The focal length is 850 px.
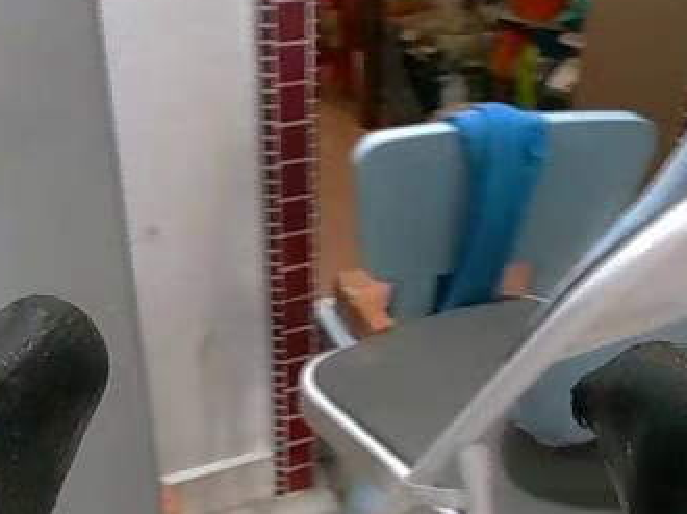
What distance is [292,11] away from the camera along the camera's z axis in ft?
3.399

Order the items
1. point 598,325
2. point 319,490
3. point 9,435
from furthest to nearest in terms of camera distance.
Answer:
point 319,490, point 598,325, point 9,435

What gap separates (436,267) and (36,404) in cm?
95.7

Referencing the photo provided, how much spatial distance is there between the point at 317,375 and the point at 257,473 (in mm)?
455

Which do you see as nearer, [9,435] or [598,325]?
[9,435]

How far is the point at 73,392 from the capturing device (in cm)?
9.3

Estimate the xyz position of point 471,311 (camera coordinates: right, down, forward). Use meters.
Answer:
(0.149, 0.065, 1.012)

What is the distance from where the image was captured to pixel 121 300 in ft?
2.081

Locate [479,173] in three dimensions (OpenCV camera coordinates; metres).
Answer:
(0.149, -0.091, 0.965)

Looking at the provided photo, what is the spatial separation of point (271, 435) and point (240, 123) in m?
0.476

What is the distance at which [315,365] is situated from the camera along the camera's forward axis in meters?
0.907

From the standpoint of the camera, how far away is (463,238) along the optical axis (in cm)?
101.0

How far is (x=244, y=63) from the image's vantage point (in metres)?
1.045

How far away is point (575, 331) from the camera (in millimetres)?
550

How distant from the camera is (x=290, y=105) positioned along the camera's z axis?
1.075 m

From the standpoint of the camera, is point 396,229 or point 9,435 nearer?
point 9,435

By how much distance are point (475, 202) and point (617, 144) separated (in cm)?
19.3
